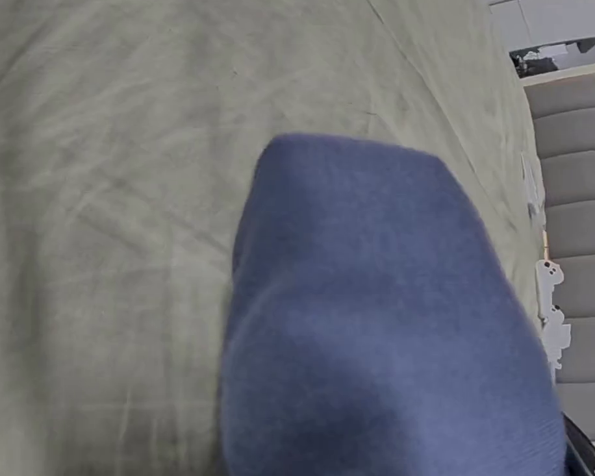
Could you check if the surface at (379, 75) is closer to the camera than 40cm?
[a] No [b] Yes
[b]
How far does the surface at (172, 363) lie from the point of view of this shot?
[a] 7.8cm [b] 14.1cm
[a]
Compare the surface at (557, 80) with the surface at (555, 42): which one is closer to the camera?
[a] the surface at (555, 42) [b] the surface at (557, 80)
[b]
Depth check: is the surface at (176, 45) in front of the surface at (574, 138) from the camera's point of view?
[a] Yes [b] No
[a]
